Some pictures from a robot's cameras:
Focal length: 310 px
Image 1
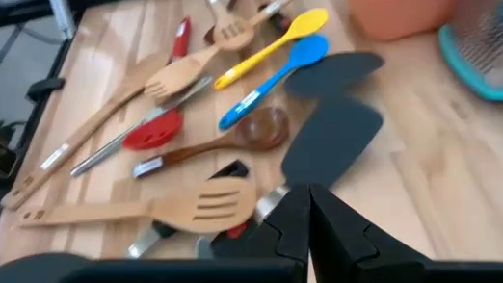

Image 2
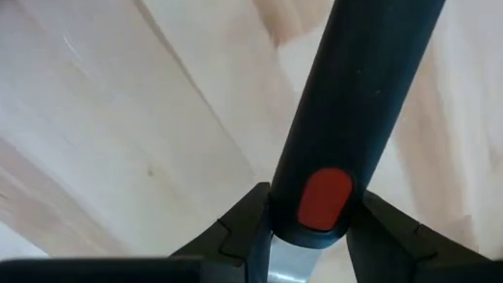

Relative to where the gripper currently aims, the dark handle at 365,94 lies 1.0 centimeters right and 4.0 centimeters up.
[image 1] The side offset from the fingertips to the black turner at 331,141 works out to 4.8 centimeters right.
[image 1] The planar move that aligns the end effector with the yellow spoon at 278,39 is 1.1 centimeters left and 3.6 centimeters up.
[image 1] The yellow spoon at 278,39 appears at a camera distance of 46.6 centimeters.
